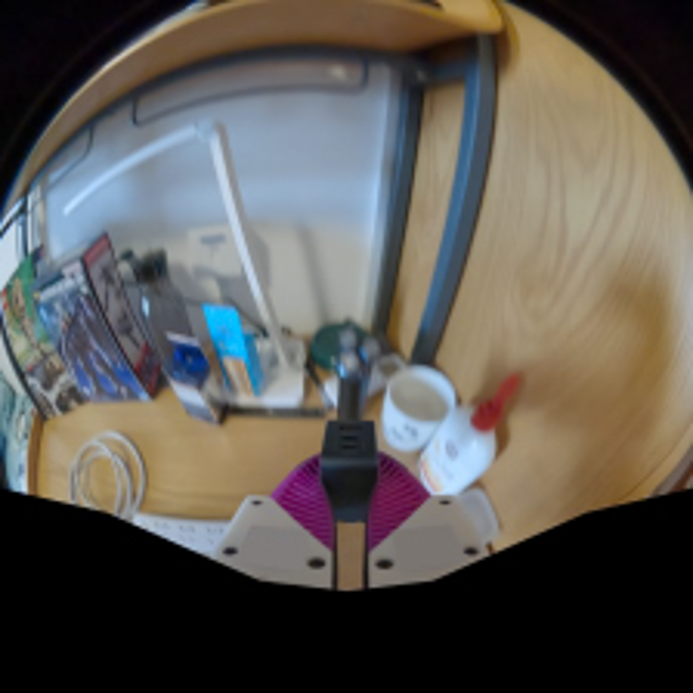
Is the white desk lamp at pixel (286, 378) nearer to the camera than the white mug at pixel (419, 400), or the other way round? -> white mug
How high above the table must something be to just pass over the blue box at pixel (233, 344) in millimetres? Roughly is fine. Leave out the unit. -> 180
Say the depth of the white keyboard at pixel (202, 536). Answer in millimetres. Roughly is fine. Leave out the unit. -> 226
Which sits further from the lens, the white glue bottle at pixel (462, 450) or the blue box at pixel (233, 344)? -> blue box
